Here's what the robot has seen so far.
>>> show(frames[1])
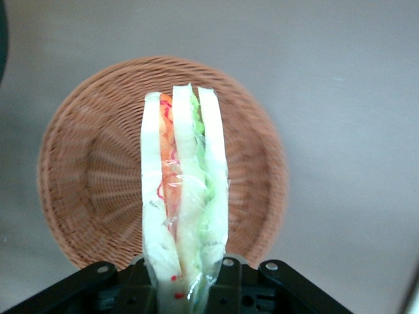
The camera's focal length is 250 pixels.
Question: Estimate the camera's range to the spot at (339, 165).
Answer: Roughly 13.2 inches

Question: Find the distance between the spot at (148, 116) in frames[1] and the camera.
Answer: Roughly 4.8 inches

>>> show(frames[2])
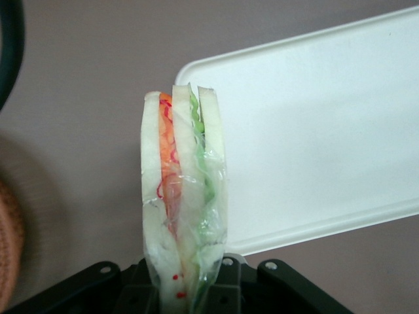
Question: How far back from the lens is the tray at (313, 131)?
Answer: Roughly 13.2 inches

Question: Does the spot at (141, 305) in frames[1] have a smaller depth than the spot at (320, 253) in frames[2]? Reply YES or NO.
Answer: YES

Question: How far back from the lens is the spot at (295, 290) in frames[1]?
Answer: Roughly 3.8 inches

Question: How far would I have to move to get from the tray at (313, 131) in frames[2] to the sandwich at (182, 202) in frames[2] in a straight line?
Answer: Roughly 11.1 inches

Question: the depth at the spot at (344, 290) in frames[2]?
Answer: Roughly 14.5 inches

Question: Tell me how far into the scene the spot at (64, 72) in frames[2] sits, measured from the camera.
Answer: Roughly 12.7 inches

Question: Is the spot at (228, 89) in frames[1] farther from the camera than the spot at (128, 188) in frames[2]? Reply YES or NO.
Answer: NO

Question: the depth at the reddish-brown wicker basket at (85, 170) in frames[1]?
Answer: Roughly 13.4 inches

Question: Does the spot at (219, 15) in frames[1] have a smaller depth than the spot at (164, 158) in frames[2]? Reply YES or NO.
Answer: NO

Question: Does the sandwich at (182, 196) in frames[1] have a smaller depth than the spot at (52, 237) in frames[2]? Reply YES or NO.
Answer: YES

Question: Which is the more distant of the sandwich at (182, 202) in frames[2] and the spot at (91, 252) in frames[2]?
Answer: The spot at (91, 252) in frames[2]

